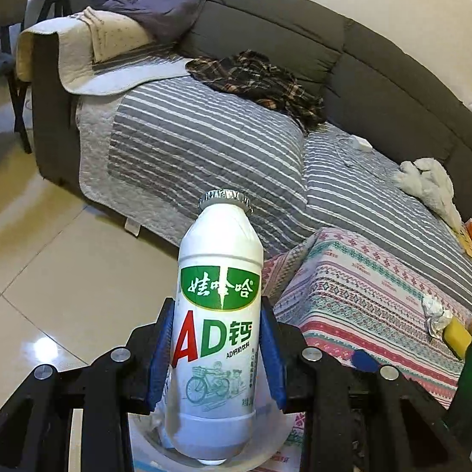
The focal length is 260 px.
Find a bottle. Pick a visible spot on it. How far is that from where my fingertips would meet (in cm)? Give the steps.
Where the fingertips would meet: at (217, 310), depth: about 13.1 cm
Bottle: at (214, 342), depth: about 9.8 cm
Ahead = object depth - fingertip depth = 9.8 - 13.1 = -3.3 cm
Right of the fingertips: about -0.1 cm
Down from the fingertips: about 0.5 cm
Straight-line distance = sqrt(ahead^2 + right^2 + down^2) = sqrt((-3.3)^2 + (-0.1)^2 + 0.5^2) = 3.3 cm
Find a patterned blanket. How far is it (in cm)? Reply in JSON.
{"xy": [346, 292], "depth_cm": 35.5}
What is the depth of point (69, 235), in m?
0.644
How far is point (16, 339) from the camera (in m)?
0.432
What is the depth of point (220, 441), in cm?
8.6
